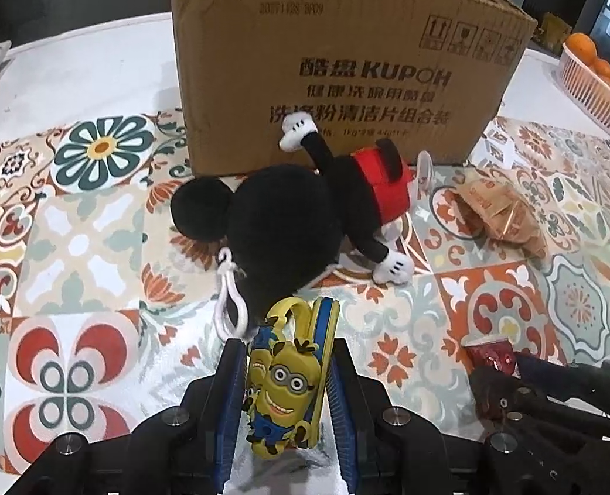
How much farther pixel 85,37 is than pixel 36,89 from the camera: 0.082 m.
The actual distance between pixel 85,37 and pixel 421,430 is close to 0.590 m.
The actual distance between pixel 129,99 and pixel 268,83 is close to 0.193 m.
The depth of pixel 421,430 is 0.072 m.
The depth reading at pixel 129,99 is 0.301 m.
